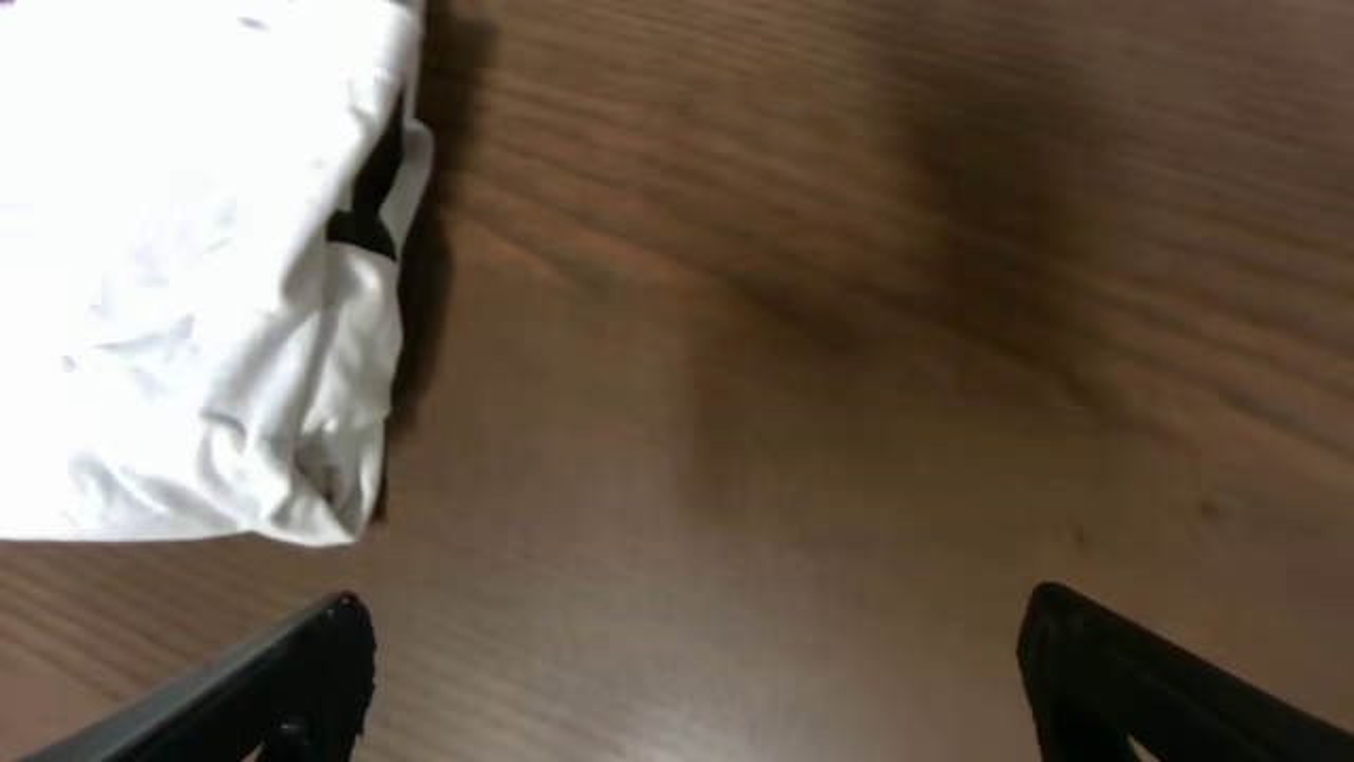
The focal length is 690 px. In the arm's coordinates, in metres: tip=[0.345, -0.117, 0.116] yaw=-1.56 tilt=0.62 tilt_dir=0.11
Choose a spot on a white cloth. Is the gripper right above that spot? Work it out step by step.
White cloth: pixel (199, 324)
Spot straight below the gripper: (706, 552)
Gap right in the picture: about -0.131 m
Gap up in the picture: about 0.060 m
Picture right, in the arm's axes = (cos(yaw), sin(yaw)) = (cos(-1.56), sin(-1.56)) = (0.011, -1.000)
Picture up, in the arm's axes = (-sin(yaw), cos(yaw)) = (1.000, 0.011)
Move = gap right * picture right + gap up * picture up = -0.131 * (0.011, -1.000) + 0.060 * (1.000, 0.011) = (0.059, 0.132) m
Goal = tip + move = (0.345, -0.117) + (0.059, 0.132) = (0.404, 0.015) m
Length of the move = sqrt(0.059^2 + 0.132^2) = 0.145 m
Lined up (within 0.02 m)? 0.145 >= 0.02, so no
